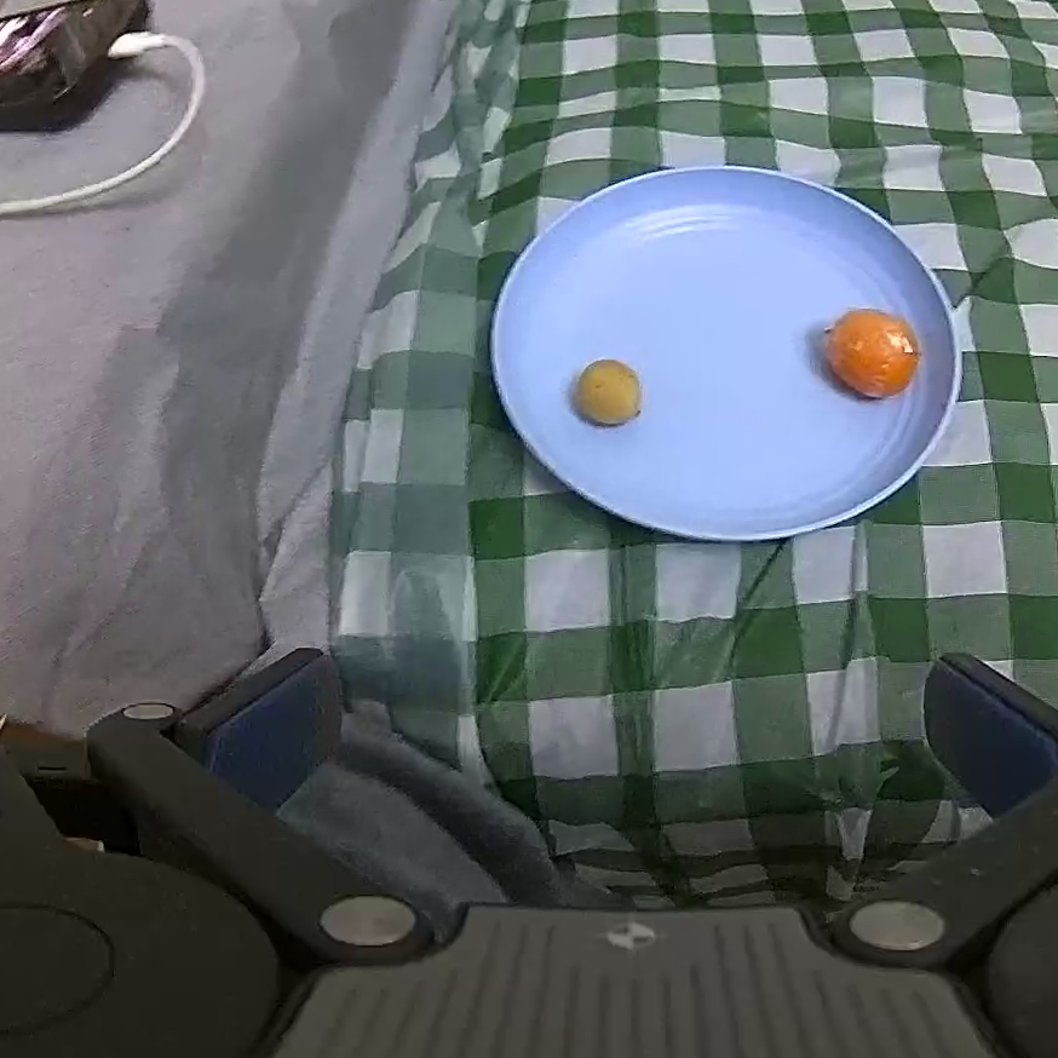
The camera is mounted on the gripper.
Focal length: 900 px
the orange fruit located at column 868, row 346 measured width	40 mm.
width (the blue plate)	196 mm.
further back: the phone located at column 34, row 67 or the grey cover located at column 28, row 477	The phone.
